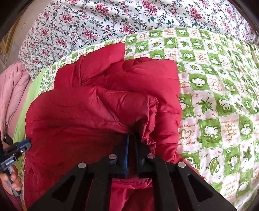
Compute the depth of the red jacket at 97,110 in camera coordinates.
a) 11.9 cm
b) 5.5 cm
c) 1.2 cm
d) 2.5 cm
a)
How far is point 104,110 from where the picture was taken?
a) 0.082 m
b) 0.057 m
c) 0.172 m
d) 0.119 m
d)
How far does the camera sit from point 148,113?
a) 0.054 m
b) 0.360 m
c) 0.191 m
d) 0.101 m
d)
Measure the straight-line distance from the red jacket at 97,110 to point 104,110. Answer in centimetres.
0.9 cm
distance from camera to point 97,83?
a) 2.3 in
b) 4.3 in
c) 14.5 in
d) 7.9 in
d)
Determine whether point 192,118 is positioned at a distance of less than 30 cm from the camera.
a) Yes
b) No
a)
